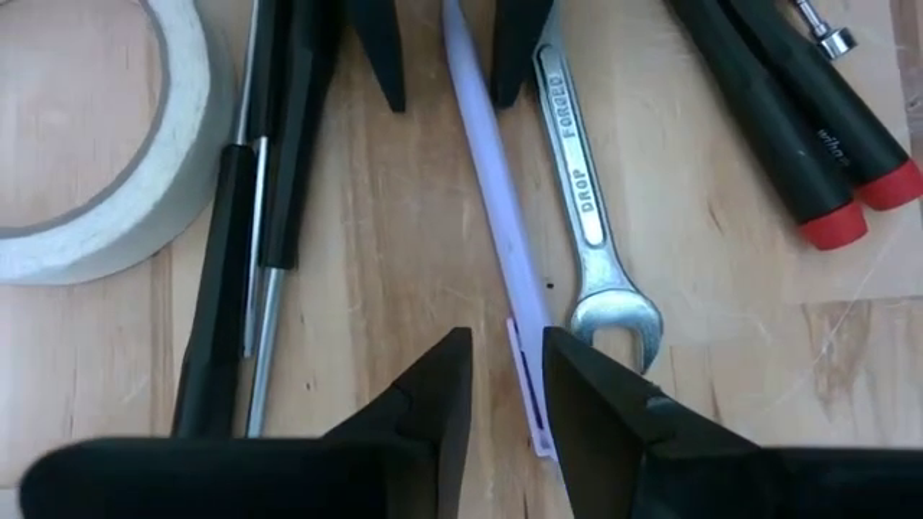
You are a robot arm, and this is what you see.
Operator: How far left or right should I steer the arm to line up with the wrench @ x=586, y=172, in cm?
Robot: 2.4 cm right, more or less.
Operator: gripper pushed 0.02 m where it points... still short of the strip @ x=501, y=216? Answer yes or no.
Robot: yes
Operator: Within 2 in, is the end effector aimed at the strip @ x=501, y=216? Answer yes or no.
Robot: yes
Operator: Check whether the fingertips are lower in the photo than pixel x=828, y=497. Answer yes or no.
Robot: No.
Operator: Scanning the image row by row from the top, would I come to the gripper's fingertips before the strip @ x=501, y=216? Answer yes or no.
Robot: No.
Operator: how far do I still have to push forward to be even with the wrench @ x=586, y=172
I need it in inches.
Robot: I'd say 1.5 in.
